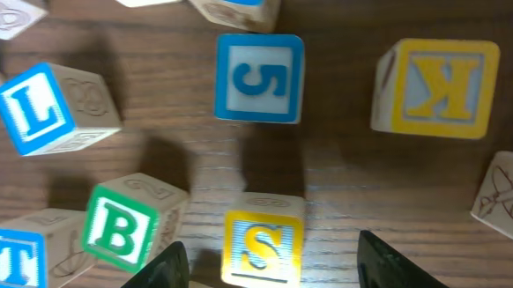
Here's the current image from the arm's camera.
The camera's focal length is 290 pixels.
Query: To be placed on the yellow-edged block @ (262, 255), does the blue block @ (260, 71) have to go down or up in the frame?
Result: down
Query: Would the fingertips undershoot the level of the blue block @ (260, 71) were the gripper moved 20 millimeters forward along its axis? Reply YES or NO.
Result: YES
